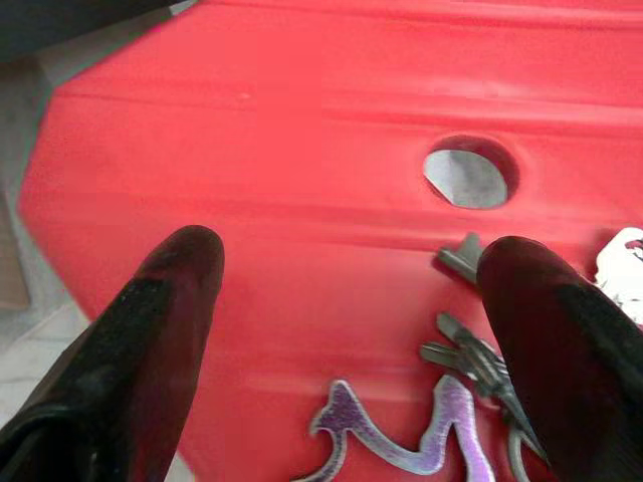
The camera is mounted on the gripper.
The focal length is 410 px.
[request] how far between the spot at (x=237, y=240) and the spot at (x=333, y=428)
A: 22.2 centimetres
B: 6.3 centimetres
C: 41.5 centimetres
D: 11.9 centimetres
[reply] B
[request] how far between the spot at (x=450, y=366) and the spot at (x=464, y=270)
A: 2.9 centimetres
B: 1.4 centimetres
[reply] A
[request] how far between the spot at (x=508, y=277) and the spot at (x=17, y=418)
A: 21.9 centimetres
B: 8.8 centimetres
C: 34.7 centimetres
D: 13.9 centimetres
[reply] B
